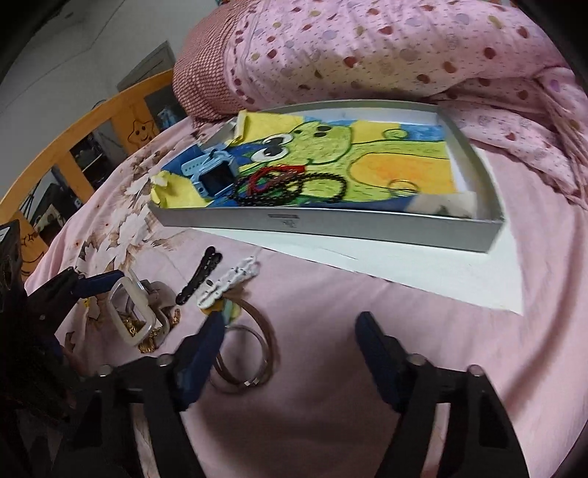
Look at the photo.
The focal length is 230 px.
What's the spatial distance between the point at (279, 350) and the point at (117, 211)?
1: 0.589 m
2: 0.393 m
2
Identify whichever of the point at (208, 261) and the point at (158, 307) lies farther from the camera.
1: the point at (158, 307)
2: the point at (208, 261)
2
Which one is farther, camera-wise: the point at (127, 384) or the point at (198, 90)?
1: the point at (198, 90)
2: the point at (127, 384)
1
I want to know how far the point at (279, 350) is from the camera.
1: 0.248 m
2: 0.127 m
2
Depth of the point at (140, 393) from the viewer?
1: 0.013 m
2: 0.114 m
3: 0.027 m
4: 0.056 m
4
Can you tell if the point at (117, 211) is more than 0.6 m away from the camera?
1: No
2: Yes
1
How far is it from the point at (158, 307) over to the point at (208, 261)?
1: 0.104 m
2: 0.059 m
2
